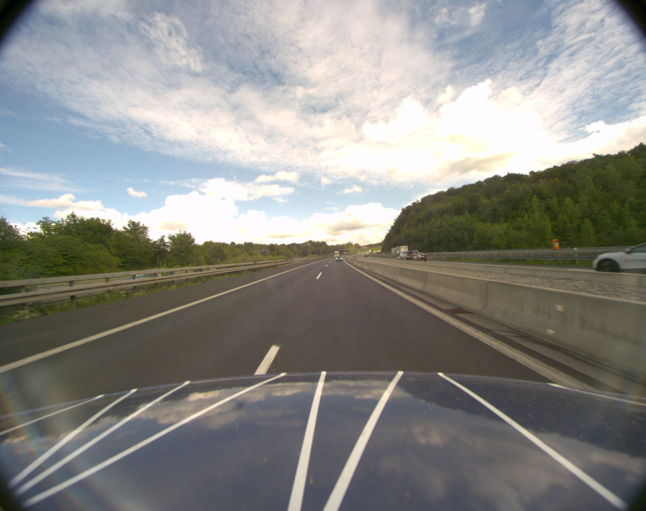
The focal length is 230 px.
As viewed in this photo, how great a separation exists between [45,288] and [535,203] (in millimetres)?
91584

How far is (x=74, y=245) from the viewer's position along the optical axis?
2721cm

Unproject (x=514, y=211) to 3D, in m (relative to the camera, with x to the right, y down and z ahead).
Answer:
(58.64, -14.32, 70.15)

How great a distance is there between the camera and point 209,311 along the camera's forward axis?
7.31m

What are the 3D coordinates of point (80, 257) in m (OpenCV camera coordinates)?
(-28.99, -0.04, 27.02)

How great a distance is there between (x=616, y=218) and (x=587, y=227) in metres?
10.2

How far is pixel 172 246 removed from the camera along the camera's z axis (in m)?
47.5

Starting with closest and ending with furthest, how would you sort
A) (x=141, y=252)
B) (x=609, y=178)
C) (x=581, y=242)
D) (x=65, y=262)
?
(x=65, y=262), (x=141, y=252), (x=581, y=242), (x=609, y=178)

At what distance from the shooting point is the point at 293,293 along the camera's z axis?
10546mm

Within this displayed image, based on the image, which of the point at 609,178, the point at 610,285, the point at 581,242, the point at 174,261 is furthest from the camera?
the point at 609,178

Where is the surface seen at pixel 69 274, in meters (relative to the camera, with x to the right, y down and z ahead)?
(-29.72, 1.94, 26.44)

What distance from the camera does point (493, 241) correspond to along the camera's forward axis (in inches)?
2355

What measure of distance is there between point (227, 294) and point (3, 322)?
6.54 metres

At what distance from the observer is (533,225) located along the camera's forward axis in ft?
193

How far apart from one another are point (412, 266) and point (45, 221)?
4839cm

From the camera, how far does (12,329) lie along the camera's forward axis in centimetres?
604

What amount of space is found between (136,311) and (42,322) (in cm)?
212

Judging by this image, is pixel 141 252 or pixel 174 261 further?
pixel 174 261

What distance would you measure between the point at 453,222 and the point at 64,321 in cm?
9103

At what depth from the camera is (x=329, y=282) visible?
1419cm

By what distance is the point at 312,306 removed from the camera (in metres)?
7.63

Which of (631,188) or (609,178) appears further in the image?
(609,178)

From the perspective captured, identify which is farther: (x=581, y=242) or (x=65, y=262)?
(x=581, y=242)
